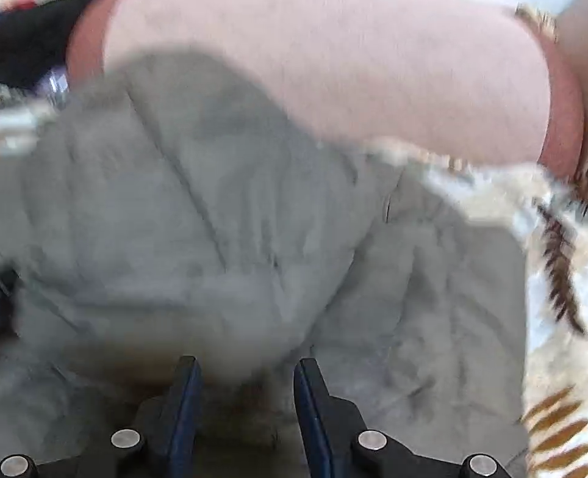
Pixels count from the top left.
The picture puts the surface at (x=347, y=187) at a depth of 21.7 centimeters.
The camera is separated from the surface at (x=242, y=99) by 22.8 centimeters.
As the crow flies, the surface at (x=108, y=134) to the surface at (x=210, y=344) is 13.1 centimeters.
The surface at (x=108, y=134) is at a depth of 18.9 centimeters.
As the crow flies, the surface at (x=238, y=250) to the surface at (x=347, y=187) is 8.0 centimeters.
Between the surface at (x=242, y=99) and the surface at (x=222, y=207), the distance is 8.9 centimeters.
